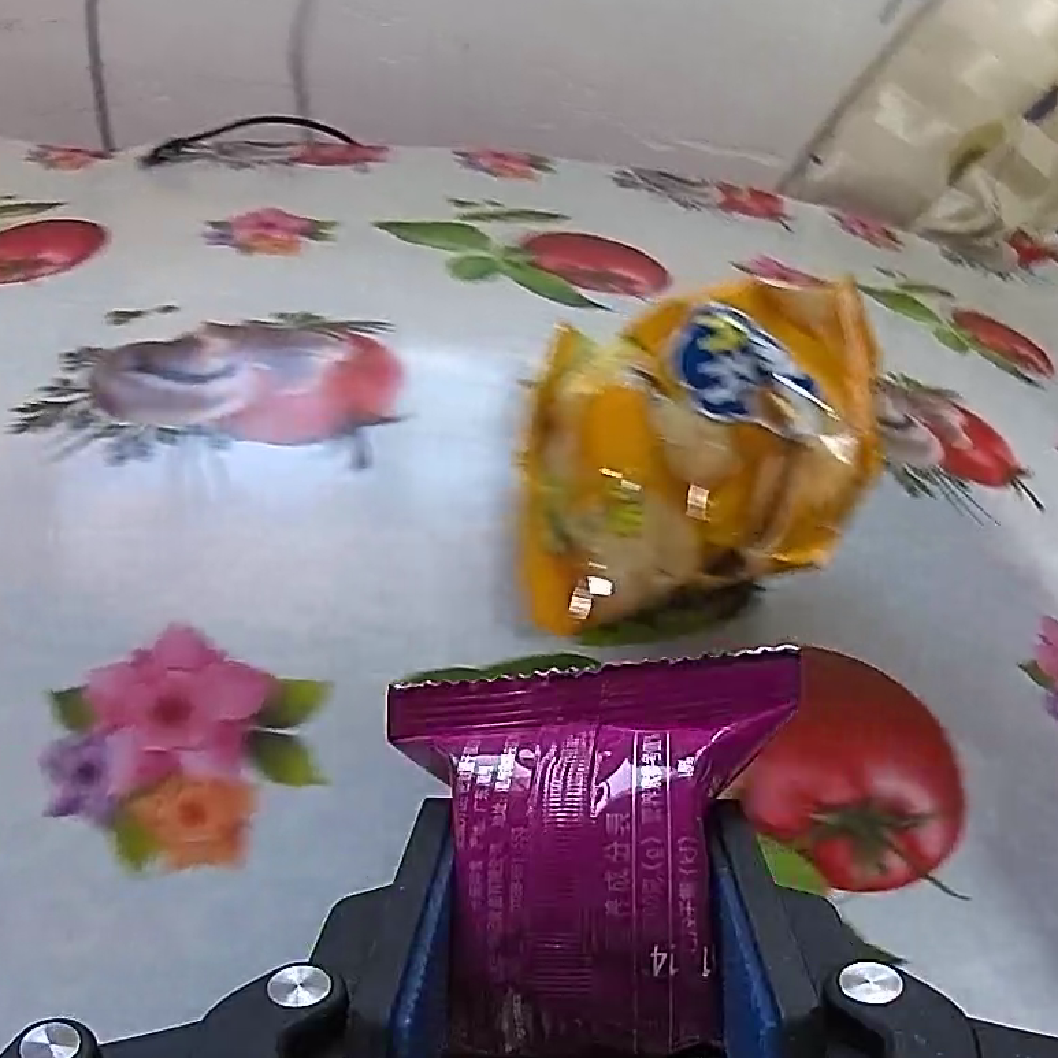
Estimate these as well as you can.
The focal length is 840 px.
Toward the purple snack packet: does the yellow chip bag at 704,449 go closer to the camera or farther from the camera?
closer

If the yellow chip bag at 704,449 were slid to the purple snack packet, which way would it move in the image, down or up?
down

If the gripper fingers can only open to 20 cm, is the yellow chip bag at 704,449 too wide to fit between them?
Nope

Which horizontal direction should the yellow chip bag at 704,449 be moved so that it is in the centre of the image, not off to one side?
left

